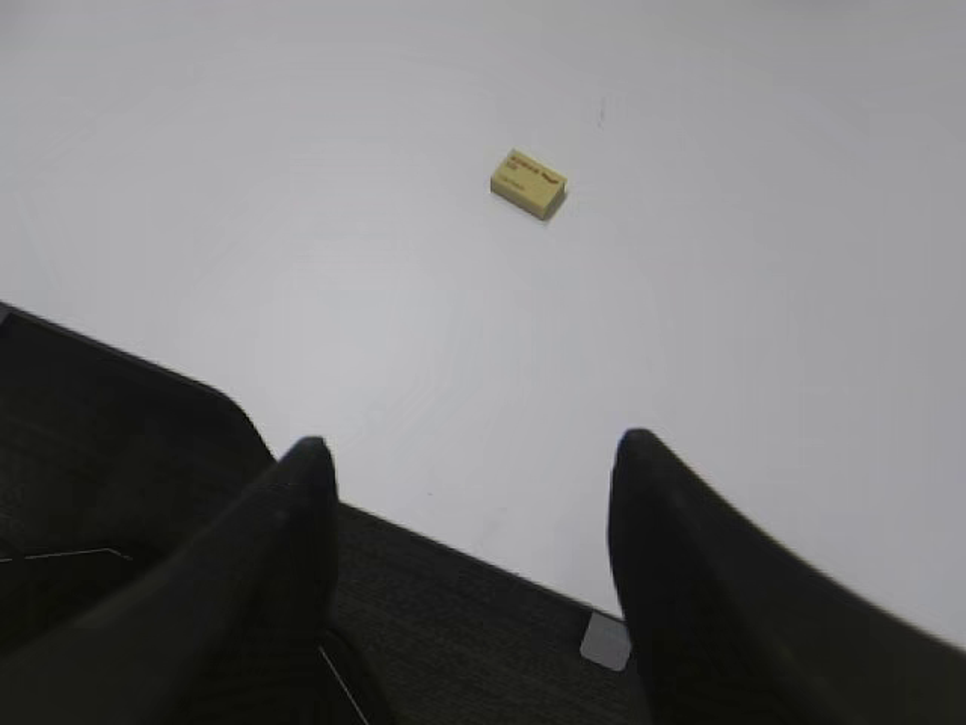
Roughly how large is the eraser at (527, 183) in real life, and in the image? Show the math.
Physical size ≈ 3.4 cm
Endpoints: (498, 167), (559, 201)
Apparent size = √((559 − 498)² + (201 − 167)²) = 70 px
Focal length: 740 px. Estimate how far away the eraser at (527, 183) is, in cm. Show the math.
Distance from the camera = focal length × physical size / apparent size = 740 × 3.4 / 70 = 35.9 cm
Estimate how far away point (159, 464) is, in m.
1.006
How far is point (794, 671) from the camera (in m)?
0.062
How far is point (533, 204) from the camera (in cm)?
35.8
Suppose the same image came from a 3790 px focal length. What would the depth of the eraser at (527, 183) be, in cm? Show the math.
Distance from the camera = focal length × physical size / apparent size = 3790 × 3.4 / 70 = 184.1 cm
